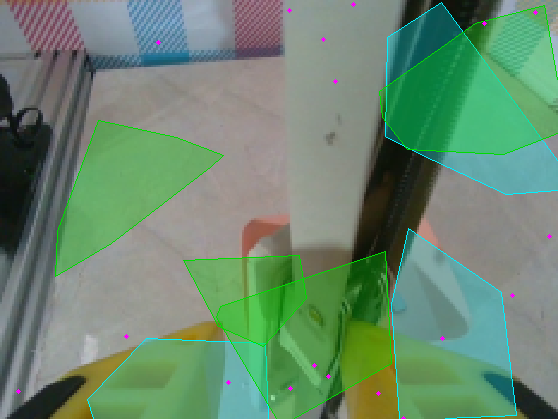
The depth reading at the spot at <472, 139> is 0.484 metres.
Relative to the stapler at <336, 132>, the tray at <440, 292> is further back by 0.259 metres.
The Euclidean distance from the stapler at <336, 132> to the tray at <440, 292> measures 0.307 metres.
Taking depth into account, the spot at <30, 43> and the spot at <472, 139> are 0.721 metres apart.
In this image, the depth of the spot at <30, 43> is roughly 0.573 metres.
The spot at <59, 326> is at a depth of 0.298 metres.
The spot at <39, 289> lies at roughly 0.319 metres from the camera.
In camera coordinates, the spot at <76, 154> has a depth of 0.436 metres.
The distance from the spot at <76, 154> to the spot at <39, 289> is 0.189 metres.
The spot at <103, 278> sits 0.327 metres from the camera.
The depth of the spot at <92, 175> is 0.412 metres.
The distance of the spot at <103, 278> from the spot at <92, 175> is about 0.149 metres.
